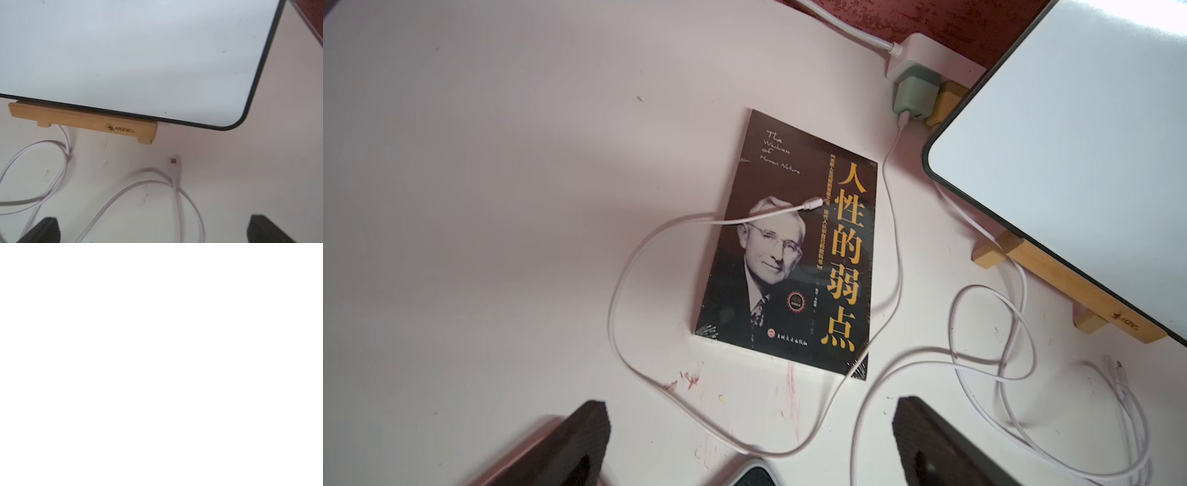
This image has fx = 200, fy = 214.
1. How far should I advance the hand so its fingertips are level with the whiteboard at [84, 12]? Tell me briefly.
Roughly 6.3 in.
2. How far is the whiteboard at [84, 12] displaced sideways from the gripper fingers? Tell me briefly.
For the whiteboard at [84, 12]: 2.7 in to the left.
